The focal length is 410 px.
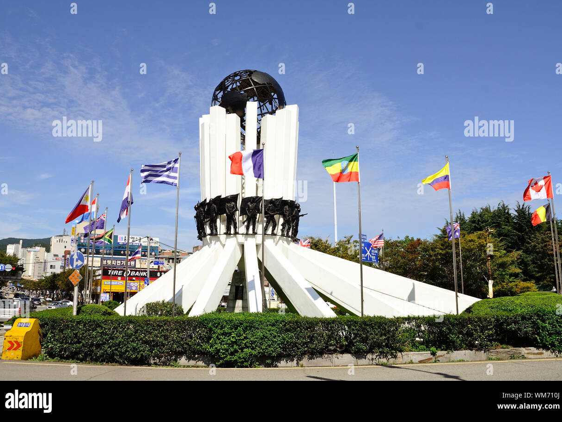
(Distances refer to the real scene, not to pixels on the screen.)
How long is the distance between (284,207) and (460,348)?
486 inches

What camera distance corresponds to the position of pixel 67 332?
1280 centimetres

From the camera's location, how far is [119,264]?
68905 millimetres

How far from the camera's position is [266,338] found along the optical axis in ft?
38.6

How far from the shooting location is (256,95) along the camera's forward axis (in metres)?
25.3

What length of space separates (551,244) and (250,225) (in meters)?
32.0

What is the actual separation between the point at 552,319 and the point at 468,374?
178 inches

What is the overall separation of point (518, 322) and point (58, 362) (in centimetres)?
1468

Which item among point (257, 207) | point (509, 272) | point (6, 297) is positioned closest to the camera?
point (257, 207)

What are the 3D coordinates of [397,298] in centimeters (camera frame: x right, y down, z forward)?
(591, 443, 2065)

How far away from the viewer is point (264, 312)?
1463 centimetres

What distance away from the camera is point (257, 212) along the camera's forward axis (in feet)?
72.6

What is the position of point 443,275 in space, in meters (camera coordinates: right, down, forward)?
(14.46, 5.72, 36.01)

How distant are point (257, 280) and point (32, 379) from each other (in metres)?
10.8

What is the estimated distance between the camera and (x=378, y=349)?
40.0 feet

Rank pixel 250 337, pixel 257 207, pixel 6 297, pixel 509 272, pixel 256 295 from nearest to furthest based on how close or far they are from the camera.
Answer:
pixel 250 337, pixel 256 295, pixel 257 207, pixel 509 272, pixel 6 297

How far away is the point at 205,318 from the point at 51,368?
15.0 feet

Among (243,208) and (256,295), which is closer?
(256,295)

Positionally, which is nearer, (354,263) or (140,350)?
(140,350)

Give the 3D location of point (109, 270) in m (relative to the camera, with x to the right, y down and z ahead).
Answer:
(-22.81, 7.95, 54.05)

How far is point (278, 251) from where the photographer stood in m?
21.8

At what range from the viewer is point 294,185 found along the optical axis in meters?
24.0

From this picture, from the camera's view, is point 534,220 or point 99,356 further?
point 534,220
